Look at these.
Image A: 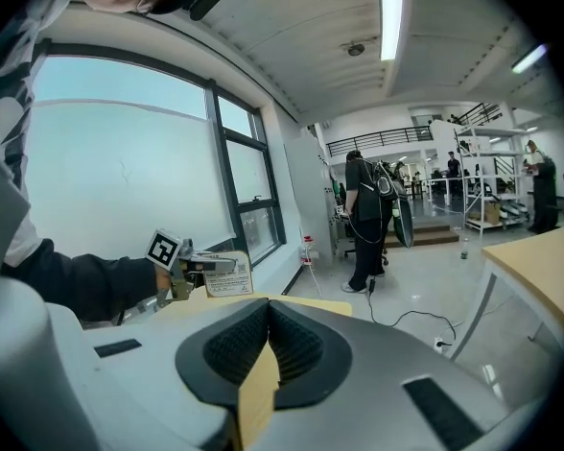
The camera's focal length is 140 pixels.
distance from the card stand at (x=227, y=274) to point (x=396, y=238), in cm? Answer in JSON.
{"value_cm": 270.7}
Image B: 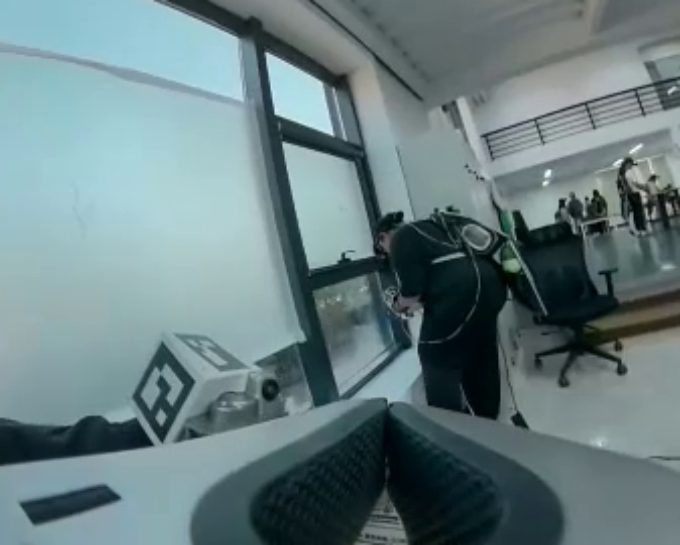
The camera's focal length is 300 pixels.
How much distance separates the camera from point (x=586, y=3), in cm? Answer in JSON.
{"value_cm": 155.4}
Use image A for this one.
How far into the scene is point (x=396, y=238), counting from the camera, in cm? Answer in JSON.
{"value_cm": 210.3}
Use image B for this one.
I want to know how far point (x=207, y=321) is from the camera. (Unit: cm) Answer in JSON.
{"value_cm": 113.6}
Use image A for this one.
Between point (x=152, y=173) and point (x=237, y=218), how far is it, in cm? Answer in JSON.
{"value_cm": 81.5}
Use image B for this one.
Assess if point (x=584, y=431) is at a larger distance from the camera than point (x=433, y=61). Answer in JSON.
{"value": false}
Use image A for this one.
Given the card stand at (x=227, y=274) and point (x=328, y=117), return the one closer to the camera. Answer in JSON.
{"value": "card stand at (x=227, y=274)"}
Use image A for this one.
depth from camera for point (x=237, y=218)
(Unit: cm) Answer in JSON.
{"value_cm": 135.5}
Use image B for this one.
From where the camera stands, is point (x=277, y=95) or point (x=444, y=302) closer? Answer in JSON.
{"value": "point (x=444, y=302)"}
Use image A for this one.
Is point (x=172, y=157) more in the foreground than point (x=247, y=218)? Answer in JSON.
{"value": true}
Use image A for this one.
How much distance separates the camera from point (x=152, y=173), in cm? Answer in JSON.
{"value_cm": 74.1}
